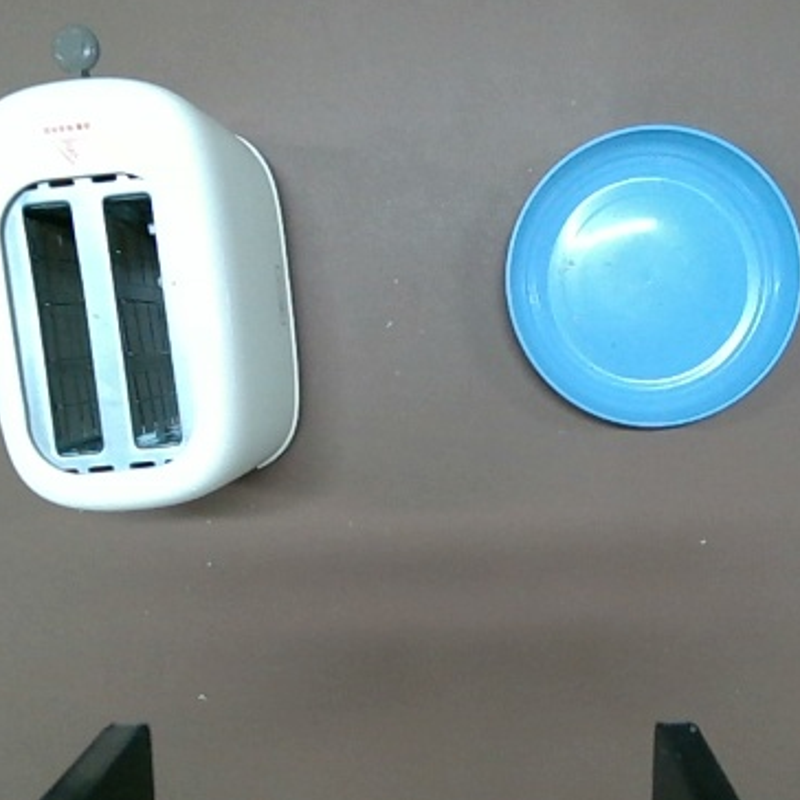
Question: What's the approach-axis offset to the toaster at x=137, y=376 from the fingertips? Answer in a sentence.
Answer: Counting only the direction the gripper points, the toaster at x=137, y=376 is ahead of the jaw tips by 11.3 inches.

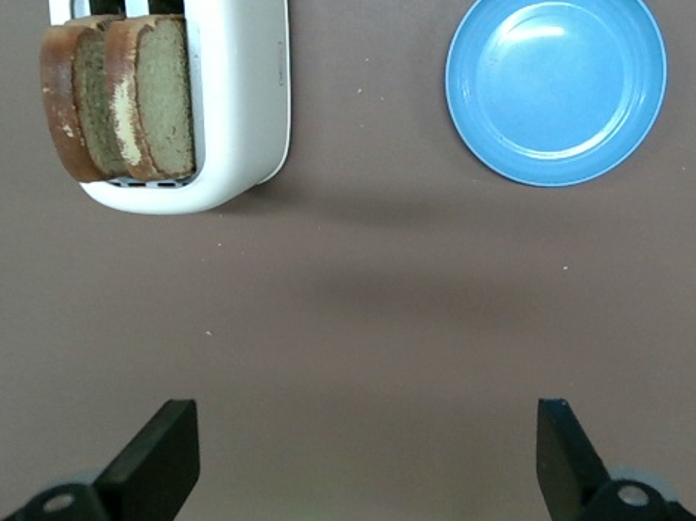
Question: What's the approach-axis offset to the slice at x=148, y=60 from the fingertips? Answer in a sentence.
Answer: Counting only the direction the gripper points, the slice at x=148, y=60 is ahead of the jaw tips by 7.8 inches.

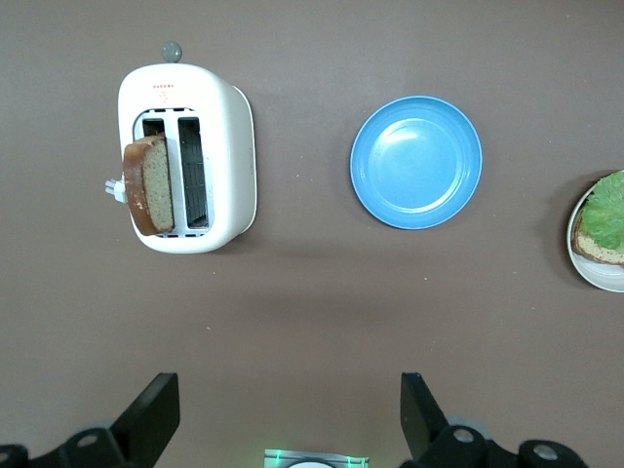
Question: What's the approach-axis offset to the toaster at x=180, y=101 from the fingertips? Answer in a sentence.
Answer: Counting only the direction the gripper points, the toaster at x=180, y=101 is ahead of the jaw tips by 10.9 inches.

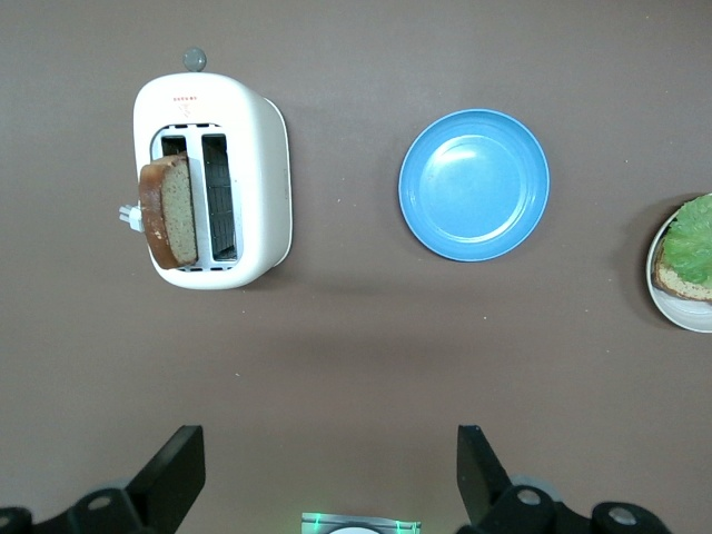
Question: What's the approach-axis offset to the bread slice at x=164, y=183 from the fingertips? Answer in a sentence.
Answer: Counting only the direction the gripper points, the bread slice at x=164, y=183 is ahead of the jaw tips by 9.0 inches.

